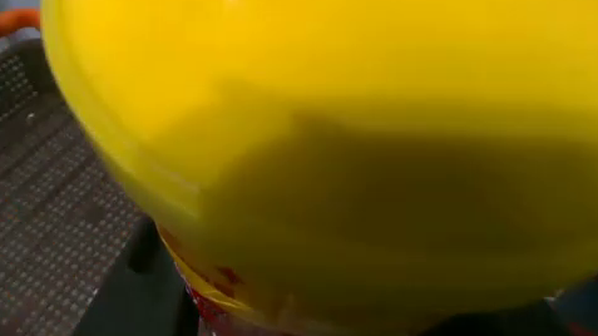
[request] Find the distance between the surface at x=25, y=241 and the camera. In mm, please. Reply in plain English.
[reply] Looking through the camera, the surface at x=25, y=241 is about 457 mm away.
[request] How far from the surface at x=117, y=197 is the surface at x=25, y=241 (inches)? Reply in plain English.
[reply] The actual distance between the surface at x=25, y=241 and the surface at x=117, y=197 is close to 4.4 in.
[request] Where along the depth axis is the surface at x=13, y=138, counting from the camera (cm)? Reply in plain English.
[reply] The camera sees the surface at x=13, y=138 at a depth of 54.3 cm.
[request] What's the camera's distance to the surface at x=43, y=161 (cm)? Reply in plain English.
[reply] The depth of the surface at x=43, y=161 is 52.1 cm.
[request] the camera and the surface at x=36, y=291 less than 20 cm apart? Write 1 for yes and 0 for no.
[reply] 0
